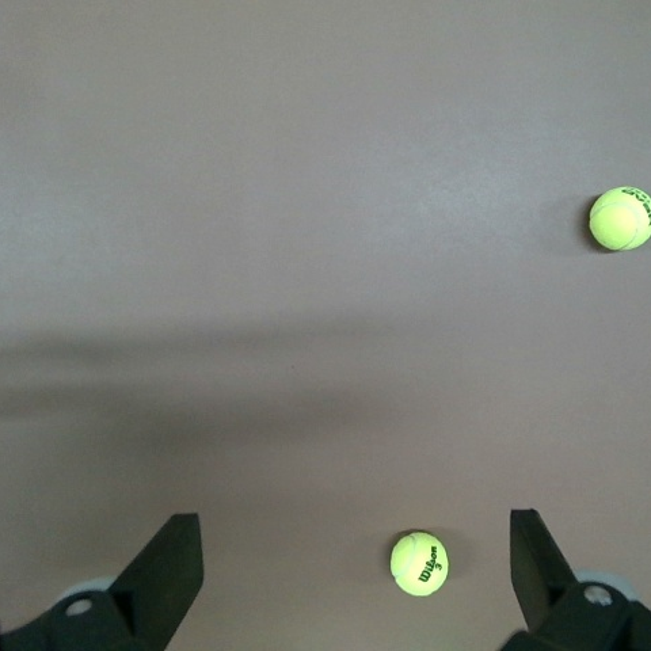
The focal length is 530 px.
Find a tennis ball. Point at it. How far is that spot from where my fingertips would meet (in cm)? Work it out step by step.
Where the fingertips would meet: pixel (356, 518), depth ≈ 16.4 cm
Tennis ball: pixel (624, 210), depth ≈ 53.4 cm
Ahead = object depth − fingertip depth = 53.4 − 16.4 = 37.0 cm
Right of the fingertips ≈ 24.9 cm
Down from the fingertips ≈ -17.9 cm
Distance = √(ahead² + right² + down²) = √(37.0² + 24.9² + (-17.9)²) = 48.1 cm
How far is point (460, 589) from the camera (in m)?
0.659
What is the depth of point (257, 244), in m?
0.594
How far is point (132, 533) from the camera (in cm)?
64.9
